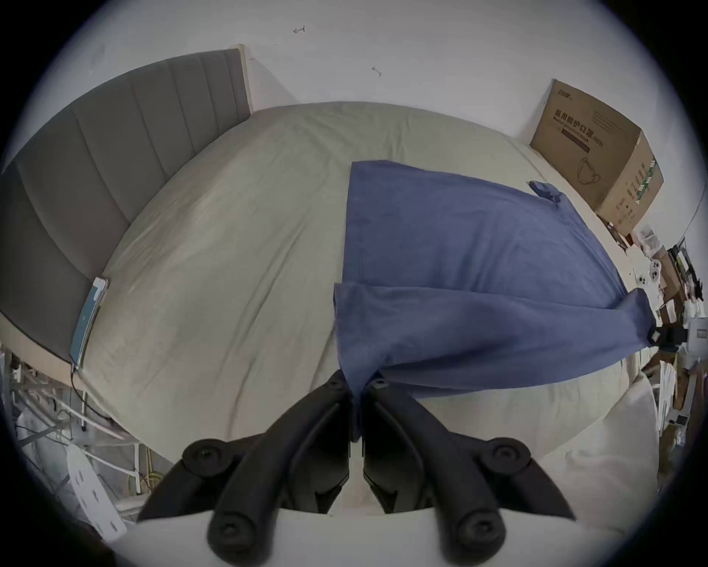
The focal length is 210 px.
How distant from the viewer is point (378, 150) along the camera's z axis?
0.38 metres

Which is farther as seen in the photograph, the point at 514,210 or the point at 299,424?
the point at 514,210

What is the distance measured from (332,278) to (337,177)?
197 mm

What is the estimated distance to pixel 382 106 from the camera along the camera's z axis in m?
0.68

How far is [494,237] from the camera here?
0.799 ft

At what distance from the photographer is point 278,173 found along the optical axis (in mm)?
319

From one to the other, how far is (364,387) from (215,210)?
0.33 metres

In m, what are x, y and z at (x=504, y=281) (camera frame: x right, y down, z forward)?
(0.178, -0.003, 0.208)

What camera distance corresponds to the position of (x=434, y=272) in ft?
0.69

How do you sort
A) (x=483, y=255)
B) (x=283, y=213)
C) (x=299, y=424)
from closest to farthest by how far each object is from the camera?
(x=299, y=424) → (x=483, y=255) → (x=283, y=213)

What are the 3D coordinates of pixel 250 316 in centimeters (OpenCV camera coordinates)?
(-9.8, 3.0, 18.0)

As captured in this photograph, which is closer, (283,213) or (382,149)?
(283,213)

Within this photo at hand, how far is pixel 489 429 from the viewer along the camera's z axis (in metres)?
0.13

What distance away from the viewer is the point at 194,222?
254 millimetres

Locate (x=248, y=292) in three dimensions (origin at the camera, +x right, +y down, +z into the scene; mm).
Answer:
(-107, 8, 194)

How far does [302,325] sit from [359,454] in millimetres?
118

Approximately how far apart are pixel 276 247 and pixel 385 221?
0.443ft

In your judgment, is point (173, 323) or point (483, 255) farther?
point (483, 255)

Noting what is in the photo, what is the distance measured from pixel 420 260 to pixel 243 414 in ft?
0.74

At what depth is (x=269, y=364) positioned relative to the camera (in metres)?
0.16

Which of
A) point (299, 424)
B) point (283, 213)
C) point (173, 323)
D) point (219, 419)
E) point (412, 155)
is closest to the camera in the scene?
point (299, 424)

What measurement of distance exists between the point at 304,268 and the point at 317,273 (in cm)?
1.5

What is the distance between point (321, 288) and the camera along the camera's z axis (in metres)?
0.20
